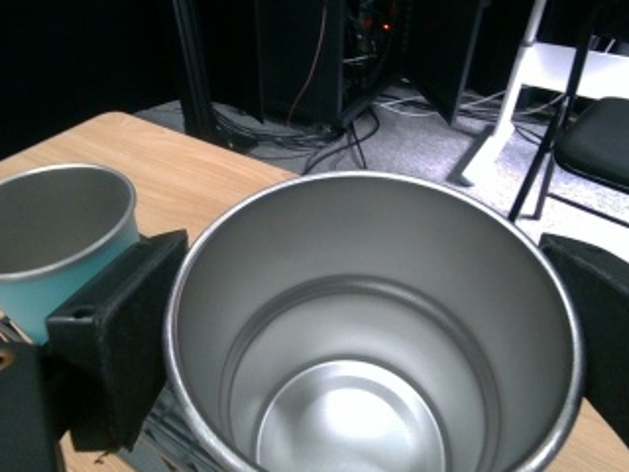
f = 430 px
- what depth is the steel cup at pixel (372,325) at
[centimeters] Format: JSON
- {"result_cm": 12}
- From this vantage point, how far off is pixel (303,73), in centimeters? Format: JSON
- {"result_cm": 162}
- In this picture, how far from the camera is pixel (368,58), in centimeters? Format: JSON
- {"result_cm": 189}
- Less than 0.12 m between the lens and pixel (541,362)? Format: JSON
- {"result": true}
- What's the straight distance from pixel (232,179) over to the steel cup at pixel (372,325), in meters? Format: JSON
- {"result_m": 0.41}
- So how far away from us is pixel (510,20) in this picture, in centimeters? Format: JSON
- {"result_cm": 181}
